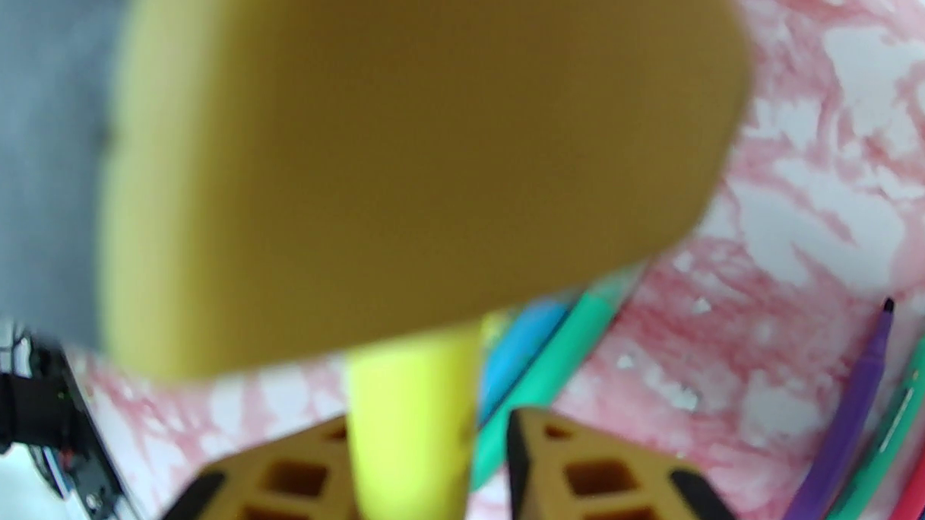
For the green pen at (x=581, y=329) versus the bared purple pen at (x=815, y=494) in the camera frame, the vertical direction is up.
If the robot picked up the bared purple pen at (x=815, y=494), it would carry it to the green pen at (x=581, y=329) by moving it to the left in the frame.
